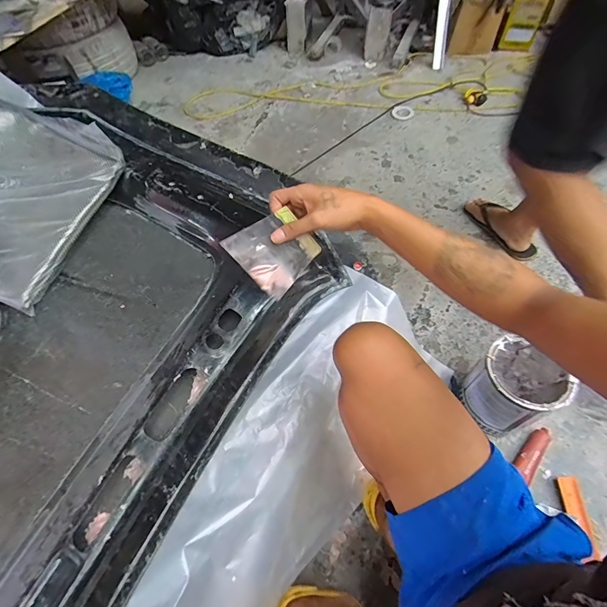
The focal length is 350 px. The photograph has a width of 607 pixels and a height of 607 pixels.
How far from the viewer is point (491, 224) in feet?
3.686

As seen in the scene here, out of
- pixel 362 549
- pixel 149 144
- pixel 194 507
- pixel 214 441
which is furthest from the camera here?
pixel 149 144

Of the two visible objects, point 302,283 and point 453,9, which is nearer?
point 302,283

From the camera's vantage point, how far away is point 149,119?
835mm

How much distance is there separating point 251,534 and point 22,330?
0.600 metres

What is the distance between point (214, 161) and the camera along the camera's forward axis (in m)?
0.836

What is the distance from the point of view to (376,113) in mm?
1537

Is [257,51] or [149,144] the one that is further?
[257,51]

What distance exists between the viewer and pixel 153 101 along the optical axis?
173.6 cm

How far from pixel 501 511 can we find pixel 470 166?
1.223 m

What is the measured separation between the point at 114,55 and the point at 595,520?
241.6 cm

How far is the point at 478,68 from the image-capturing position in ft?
5.193

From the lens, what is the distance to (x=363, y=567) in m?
0.702

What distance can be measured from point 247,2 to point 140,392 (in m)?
2.247

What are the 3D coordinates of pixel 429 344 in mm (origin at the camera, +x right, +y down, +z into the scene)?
(343, 112, 954)

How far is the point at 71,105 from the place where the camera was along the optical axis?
83.4 cm

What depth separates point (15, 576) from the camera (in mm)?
482

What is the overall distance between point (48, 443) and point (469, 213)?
4.124 feet

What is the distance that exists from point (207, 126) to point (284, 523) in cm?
155.7

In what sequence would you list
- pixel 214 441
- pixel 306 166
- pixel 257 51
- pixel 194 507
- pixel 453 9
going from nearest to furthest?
pixel 194 507
pixel 214 441
pixel 306 166
pixel 453 9
pixel 257 51

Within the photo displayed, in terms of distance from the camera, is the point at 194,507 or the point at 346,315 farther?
the point at 346,315

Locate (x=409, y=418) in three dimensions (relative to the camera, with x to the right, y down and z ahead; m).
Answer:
(0.137, 0.149, 0.456)

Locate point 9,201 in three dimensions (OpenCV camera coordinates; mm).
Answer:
(-582, -201, 693)
